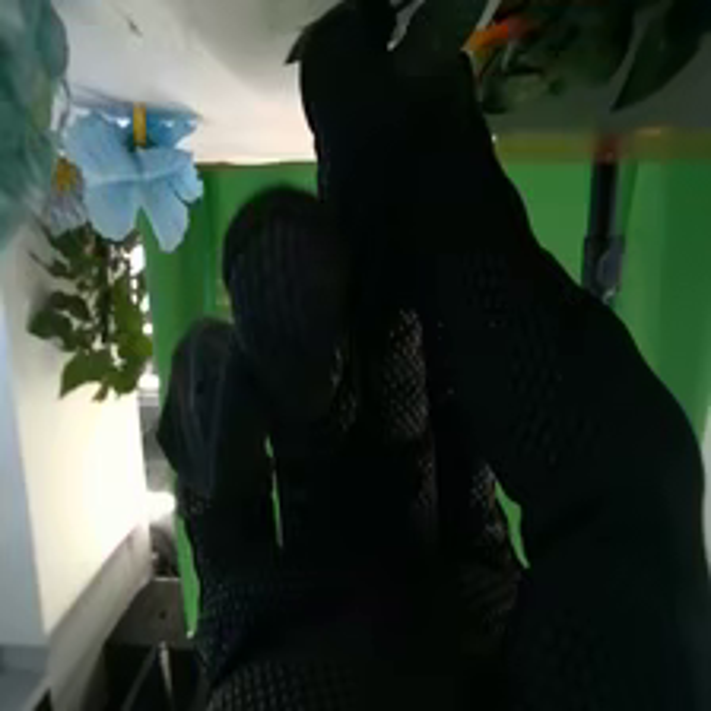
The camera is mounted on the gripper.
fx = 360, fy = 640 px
What depth would a depth sensor at the camera report for the point at column 112, row 493, in m? Answer in a sentence.
Answer:
Its depth is about 2.8 meters.
what is distance of the point at column 33, row 420 to the camera
(in m) Tell me briefly.
Answer:
About 2.2 meters.
Based on this photo, what's the distance between the point at column 122, row 591 and the point at column 172, row 664, in m? Tell me briefly.
Answer:
0.6 meters
camera to the point at column 122, row 591 distance pls
(in m) Tell me briefly.
Answer:
2.9 meters, roughly.
Would you say the point at column 172, row 664 lies more than 1.6 meters from where the camera is? Write 1 for yes and 0 for no.
Answer:
1
Quick one: depth of the point at column 20, row 582, in m? Answer in a sentence.
Answer:
It's about 2.2 meters away.
is the camera less than 6.5 meters away from the point at column 122, row 436
Write 1 for yes and 0 for no.
Answer:
1
